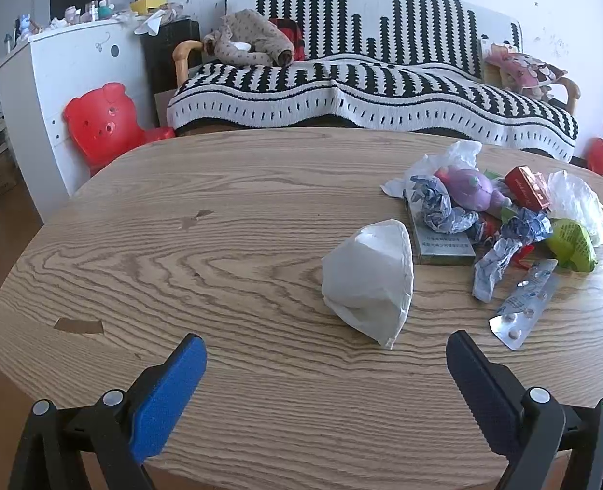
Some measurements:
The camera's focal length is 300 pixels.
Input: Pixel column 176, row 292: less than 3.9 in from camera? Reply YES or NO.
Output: NO
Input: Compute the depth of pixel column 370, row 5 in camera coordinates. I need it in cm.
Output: 107.5 cm
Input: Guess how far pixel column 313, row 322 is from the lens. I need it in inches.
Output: 8.2 in
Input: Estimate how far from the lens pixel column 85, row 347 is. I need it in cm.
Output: 18.9 cm
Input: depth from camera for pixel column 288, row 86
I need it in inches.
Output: 34.7 in
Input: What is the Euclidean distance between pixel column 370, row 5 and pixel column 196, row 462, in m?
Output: 1.655 m
